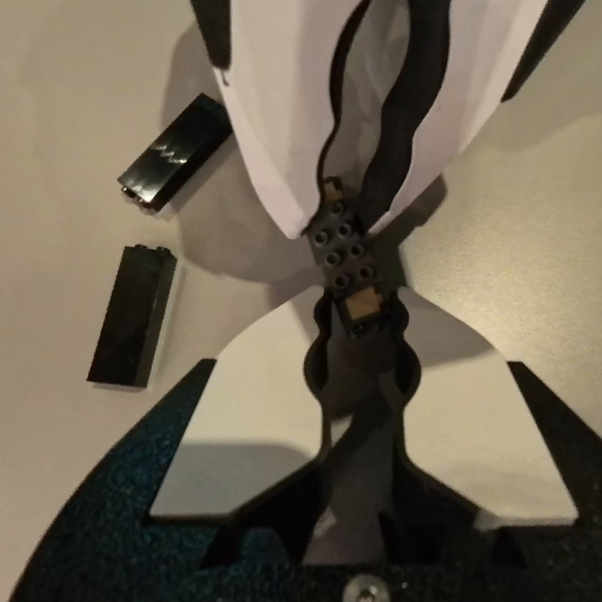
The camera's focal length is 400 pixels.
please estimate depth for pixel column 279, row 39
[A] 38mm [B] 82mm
B
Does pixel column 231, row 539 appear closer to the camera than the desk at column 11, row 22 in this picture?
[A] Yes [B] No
A
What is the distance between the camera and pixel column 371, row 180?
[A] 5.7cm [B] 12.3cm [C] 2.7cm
B
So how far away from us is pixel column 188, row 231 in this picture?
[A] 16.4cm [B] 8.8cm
A
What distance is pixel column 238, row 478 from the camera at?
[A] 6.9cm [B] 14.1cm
A
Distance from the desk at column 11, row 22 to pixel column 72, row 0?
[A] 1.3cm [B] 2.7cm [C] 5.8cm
B
